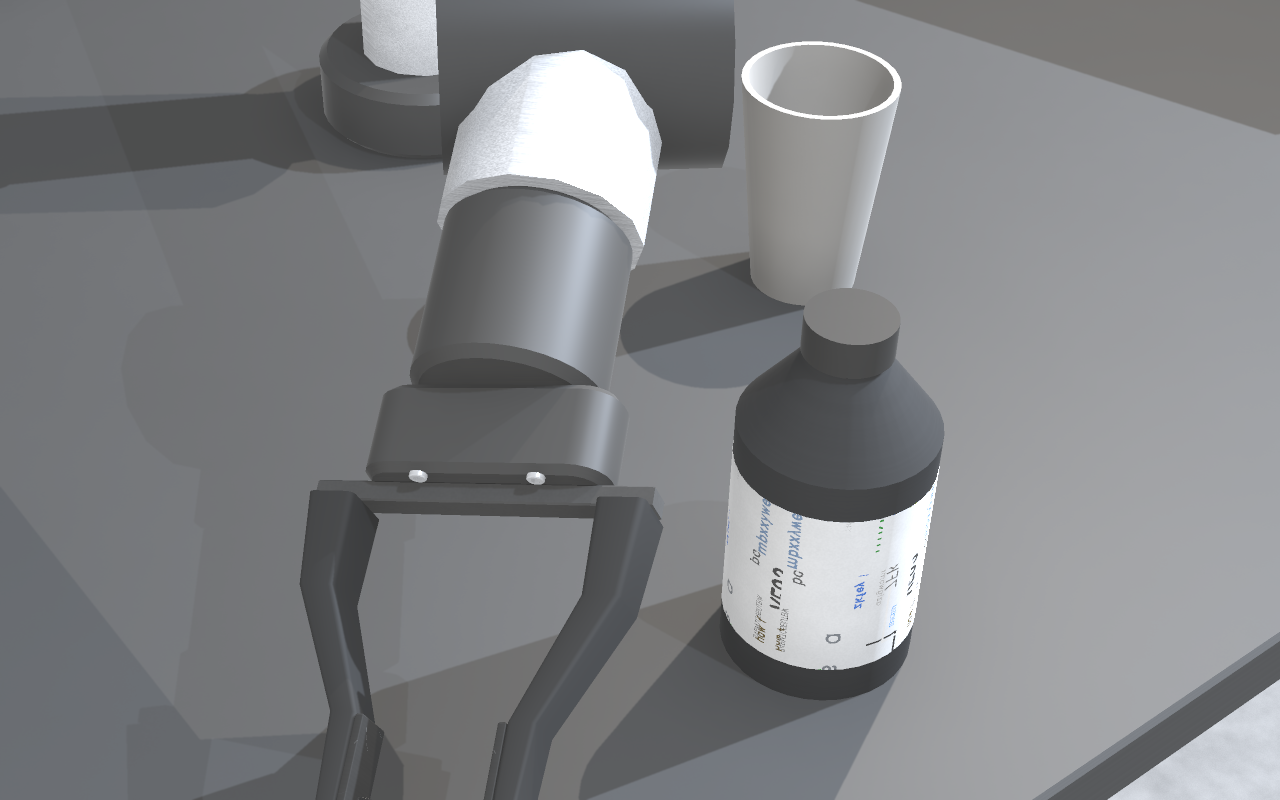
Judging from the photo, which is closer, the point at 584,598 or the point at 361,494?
the point at 584,598

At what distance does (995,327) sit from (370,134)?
31.2 centimetres

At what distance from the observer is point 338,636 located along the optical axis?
49.1 centimetres

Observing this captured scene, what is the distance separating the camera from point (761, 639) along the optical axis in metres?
0.630

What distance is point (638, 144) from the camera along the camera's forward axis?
21.30 inches

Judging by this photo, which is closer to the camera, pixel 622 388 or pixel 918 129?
pixel 622 388

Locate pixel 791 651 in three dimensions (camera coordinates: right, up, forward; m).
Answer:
(0.051, -0.084, 0.626)

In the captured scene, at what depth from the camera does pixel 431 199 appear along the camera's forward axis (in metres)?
0.877

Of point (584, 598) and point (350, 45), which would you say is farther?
point (350, 45)

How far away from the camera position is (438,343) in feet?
1.660

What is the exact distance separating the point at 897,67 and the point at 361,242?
316mm

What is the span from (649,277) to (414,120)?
0.147 meters

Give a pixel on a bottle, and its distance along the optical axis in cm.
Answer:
(830, 506), 58.3 cm

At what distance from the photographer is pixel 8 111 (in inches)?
36.62

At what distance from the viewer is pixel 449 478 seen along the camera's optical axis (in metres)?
0.507

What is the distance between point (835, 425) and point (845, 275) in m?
0.246

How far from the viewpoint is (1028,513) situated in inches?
28.17

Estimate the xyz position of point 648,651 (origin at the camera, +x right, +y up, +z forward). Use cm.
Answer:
(0.3, -8.8, 65.4)
